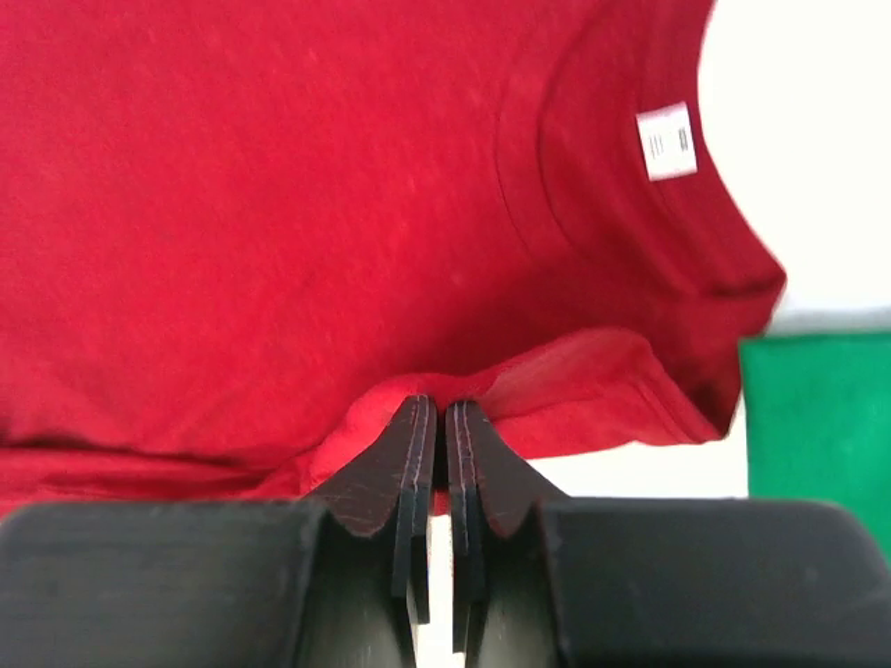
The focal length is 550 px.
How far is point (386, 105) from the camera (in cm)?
24.8
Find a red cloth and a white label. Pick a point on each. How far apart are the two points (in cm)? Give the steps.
Red cloth: at (288, 216), depth ≈ 27.6 cm
White label: at (666, 135), depth ≈ 23.9 cm
Offset in the image plane ≈ 17.9 cm
Depth offset = 27.6 − 23.9 = 3.7 cm
Straight-line distance = √(offset in the image plane² + depth offset²) = √(17.9² + 3.7²) = 18.3 cm
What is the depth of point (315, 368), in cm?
31.2
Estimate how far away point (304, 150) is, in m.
0.26
